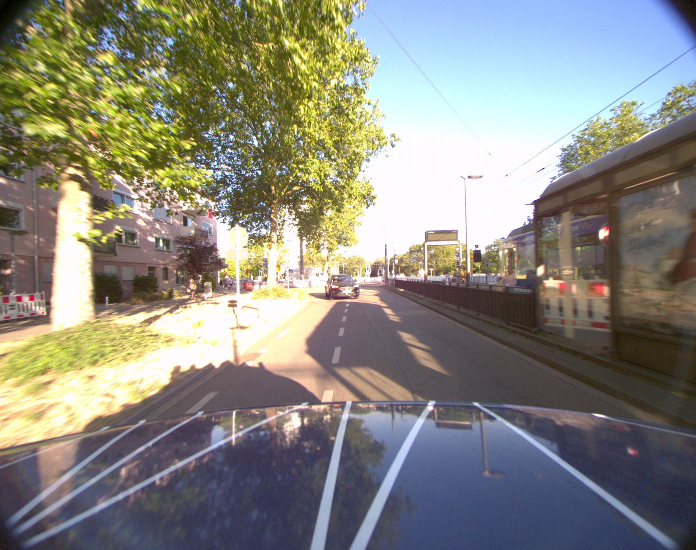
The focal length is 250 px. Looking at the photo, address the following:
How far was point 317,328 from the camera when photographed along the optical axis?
7.79 meters

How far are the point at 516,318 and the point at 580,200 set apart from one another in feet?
8.63

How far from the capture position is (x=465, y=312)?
782cm

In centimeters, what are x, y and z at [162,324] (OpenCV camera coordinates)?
(-644, 170, 856)

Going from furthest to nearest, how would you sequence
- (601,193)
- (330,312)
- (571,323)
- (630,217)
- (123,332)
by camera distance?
1. (330,312)
2. (123,332)
3. (571,323)
4. (601,193)
5. (630,217)

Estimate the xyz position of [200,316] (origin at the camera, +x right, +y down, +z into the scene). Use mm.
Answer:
(-6500, 1834, 10885)

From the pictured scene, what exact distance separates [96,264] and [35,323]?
31.0 ft

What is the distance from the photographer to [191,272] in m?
24.2

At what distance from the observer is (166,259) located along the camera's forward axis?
934 inches

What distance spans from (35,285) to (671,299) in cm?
2411

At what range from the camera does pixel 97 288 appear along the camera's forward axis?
15.4 metres

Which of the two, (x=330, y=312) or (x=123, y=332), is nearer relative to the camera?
(x=123, y=332)

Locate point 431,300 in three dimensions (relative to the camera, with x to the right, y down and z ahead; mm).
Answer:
(4067, 1269, 12054)

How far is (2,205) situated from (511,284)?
24786 mm

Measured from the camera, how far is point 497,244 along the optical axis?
35.8ft

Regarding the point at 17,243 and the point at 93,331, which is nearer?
the point at 93,331

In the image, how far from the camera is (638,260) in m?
2.99

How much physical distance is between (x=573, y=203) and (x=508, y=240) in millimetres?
6767

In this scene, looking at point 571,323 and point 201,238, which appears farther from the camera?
point 201,238

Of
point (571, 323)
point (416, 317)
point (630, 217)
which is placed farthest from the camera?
point (416, 317)

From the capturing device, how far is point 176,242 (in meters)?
22.9

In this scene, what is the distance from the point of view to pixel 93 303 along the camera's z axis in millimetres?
15734

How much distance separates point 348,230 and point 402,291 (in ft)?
45.8
